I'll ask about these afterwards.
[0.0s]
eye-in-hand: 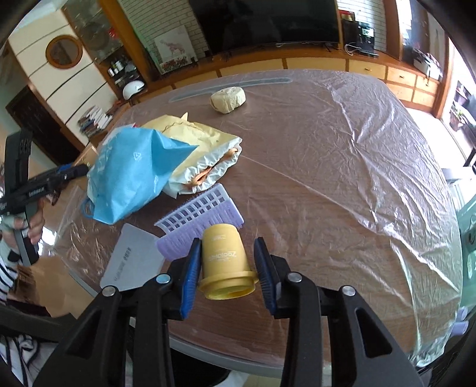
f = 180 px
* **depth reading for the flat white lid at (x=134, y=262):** 0.15 m.
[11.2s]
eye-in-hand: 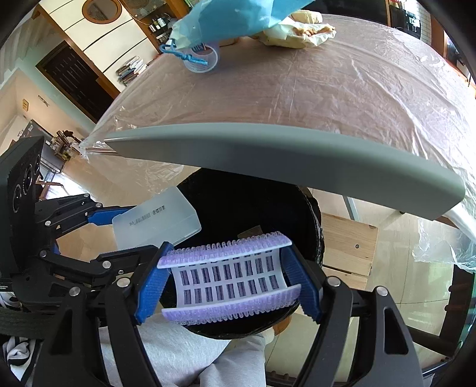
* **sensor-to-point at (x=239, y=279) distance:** 0.09 m.
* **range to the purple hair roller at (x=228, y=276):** 0.09 m.
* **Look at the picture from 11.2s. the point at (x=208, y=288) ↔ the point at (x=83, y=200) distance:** 0.17 m.
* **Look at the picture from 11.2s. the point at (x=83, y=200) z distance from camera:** 0.16 m.
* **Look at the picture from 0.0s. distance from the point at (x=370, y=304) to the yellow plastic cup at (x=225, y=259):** 0.12 m.
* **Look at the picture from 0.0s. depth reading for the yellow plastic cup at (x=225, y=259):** 0.10 m.
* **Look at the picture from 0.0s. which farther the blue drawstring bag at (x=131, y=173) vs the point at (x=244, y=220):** The point at (x=244, y=220).
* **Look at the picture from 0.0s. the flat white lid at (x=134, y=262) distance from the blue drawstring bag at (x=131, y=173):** 0.09 m.
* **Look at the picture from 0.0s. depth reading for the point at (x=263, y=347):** 0.10 m.
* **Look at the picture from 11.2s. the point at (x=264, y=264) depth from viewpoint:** 0.10 m.
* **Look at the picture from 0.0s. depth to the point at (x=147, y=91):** 1.52 m.
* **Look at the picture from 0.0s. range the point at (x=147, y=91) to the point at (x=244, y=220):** 1.98 m.
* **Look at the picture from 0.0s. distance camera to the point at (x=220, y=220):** 0.14 m.
